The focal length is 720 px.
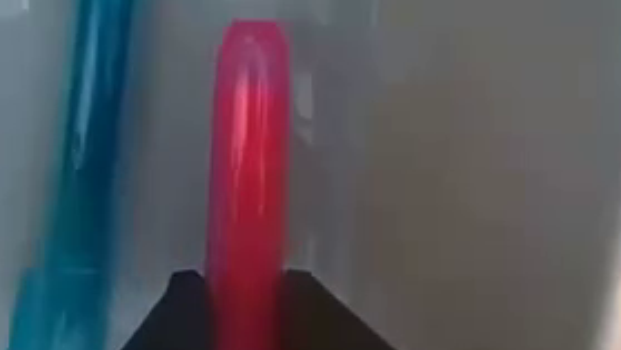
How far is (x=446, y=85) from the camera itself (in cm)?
13.0

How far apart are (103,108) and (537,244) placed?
8.3 cm

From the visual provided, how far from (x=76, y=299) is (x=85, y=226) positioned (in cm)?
1.3

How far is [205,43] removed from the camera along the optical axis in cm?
11.5

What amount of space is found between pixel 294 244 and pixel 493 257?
3.7 cm

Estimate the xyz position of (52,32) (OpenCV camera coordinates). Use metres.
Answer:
(-0.041, -0.023, 0.110)

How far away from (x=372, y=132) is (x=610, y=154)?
46 mm

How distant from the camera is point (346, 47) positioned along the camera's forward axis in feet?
0.402

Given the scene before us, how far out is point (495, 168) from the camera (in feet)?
0.445

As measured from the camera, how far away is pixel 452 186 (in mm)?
134

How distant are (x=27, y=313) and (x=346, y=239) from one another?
56 mm

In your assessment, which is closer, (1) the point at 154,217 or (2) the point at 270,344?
(2) the point at 270,344

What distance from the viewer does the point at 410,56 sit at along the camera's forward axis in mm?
127

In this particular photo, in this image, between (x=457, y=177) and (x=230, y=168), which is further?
(x=457, y=177)

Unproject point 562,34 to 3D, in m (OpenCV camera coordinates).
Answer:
(0.042, -0.024, 0.133)

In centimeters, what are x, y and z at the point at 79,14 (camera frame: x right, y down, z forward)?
(-3.4, -2.4, 10.3)

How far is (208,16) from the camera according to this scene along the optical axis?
11.4 cm

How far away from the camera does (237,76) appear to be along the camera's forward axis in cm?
10.9

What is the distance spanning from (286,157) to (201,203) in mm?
18

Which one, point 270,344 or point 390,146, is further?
point 390,146

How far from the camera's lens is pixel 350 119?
126 millimetres
